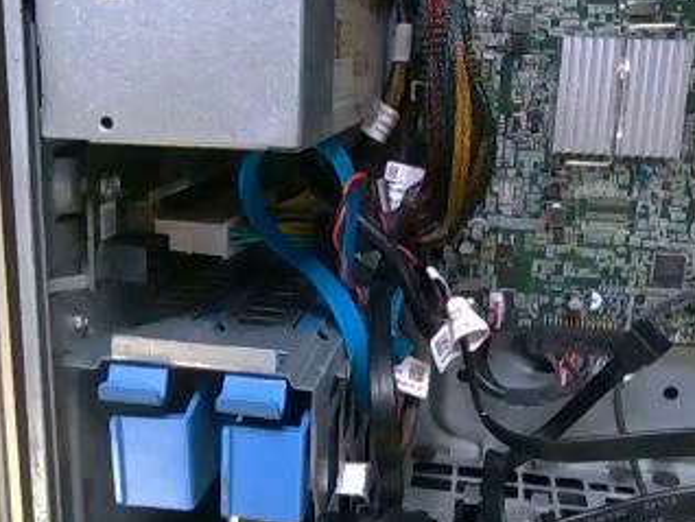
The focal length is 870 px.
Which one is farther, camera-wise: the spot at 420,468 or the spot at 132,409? The spot at 420,468 is further away.
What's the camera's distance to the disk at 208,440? 23.1 centimetres, roughly.
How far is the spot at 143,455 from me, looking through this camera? Somewhere near 22.4 centimetres.
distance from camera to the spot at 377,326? It's about 25.6 centimetres away.
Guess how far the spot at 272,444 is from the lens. It's roughly 21.7 centimetres from the lens.
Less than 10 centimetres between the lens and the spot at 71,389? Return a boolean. false
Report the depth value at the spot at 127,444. Somewhere near 22.4 centimetres.
